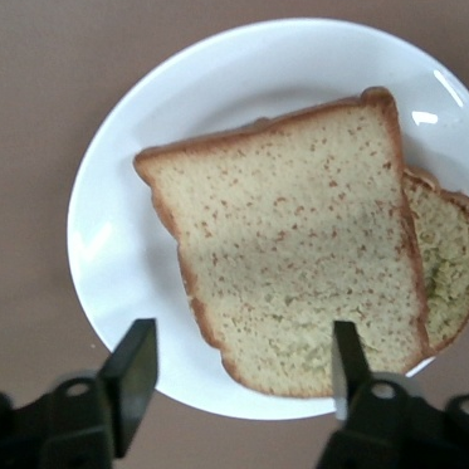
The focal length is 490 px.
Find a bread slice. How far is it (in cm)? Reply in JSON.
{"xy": [286, 211], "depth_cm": 22.5}
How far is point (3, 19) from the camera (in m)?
0.227
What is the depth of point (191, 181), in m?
0.219
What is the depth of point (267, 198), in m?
0.223
